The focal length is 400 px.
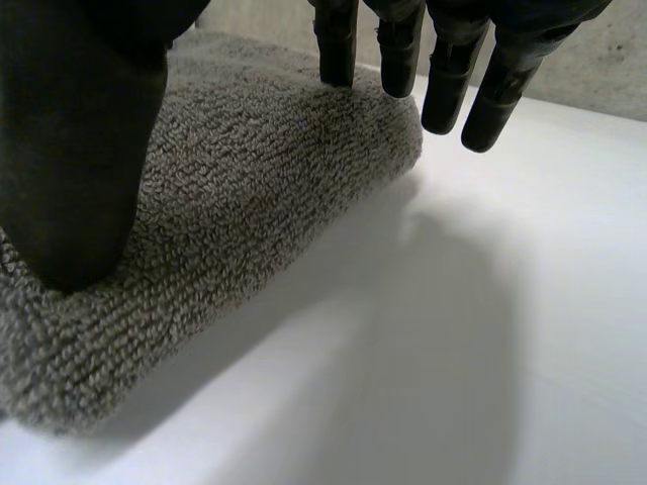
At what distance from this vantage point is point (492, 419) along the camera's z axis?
168mm

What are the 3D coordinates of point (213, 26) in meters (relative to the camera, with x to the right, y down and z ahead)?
(-0.229, -0.459, 0.853)

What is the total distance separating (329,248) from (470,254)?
0.091 meters

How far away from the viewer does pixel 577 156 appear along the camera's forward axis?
38.2 centimetres

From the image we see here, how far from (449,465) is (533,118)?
45.1cm

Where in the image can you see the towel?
(234, 193)

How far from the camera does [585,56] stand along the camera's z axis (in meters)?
0.511

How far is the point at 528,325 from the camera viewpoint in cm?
20.8

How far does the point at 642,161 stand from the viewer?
1.240ft

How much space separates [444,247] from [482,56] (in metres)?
0.449

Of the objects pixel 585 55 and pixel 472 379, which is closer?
pixel 472 379

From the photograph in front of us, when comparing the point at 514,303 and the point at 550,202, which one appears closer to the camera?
the point at 514,303

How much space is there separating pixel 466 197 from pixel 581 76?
36.3cm

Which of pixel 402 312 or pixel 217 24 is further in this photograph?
pixel 217 24

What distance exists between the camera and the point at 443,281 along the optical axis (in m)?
0.235

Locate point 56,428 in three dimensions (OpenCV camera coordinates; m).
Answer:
(-0.081, 0.058, 0.121)

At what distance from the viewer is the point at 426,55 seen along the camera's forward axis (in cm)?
62.4

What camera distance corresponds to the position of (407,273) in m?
0.240
